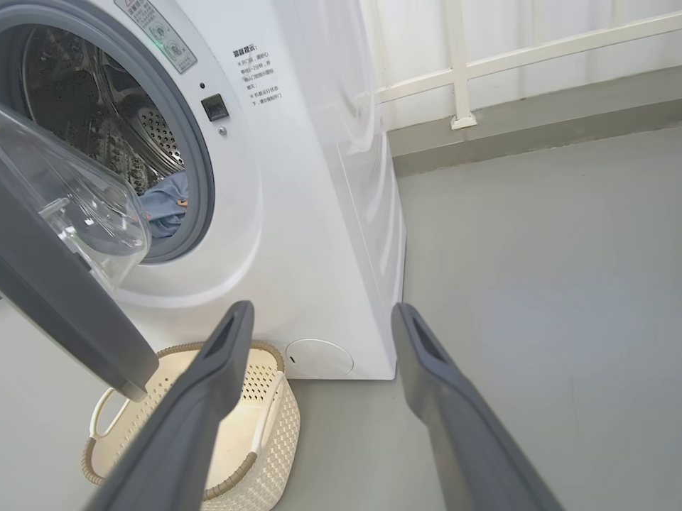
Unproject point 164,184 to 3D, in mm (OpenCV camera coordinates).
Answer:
(-254, -103, 477)

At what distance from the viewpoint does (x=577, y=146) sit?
3.123ft

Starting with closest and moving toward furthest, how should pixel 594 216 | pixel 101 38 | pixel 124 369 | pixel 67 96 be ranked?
1. pixel 124 369
2. pixel 101 38
3. pixel 67 96
4. pixel 594 216

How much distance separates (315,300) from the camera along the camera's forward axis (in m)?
0.44

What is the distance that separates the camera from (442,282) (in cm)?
68.9

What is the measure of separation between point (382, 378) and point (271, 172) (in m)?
0.35

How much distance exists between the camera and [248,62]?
28.1cm

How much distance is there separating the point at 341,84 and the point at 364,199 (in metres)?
0.14

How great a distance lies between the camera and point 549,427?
0.43 meters

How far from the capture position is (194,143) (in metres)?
0.35

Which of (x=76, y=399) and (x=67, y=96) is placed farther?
(x=76, y=399)

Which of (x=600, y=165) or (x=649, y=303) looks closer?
(x=649, y=303)

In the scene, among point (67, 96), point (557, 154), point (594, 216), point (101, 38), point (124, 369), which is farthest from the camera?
point (557, 154)

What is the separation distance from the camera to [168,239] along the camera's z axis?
45.2 cm

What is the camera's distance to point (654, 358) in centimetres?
45.4

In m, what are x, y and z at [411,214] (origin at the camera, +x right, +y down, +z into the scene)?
(0.182, -0.106, 0.917)

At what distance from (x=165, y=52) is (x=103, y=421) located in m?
0.53

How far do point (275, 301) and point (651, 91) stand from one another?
1.11 meters

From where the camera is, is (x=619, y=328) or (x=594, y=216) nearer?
(x=619, y=328)

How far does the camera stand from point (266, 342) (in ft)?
1.69

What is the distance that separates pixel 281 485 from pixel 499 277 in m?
0.50

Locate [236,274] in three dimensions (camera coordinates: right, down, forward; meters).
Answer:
(-0.141, 0.025, 0.455)

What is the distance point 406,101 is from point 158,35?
34.95 inches
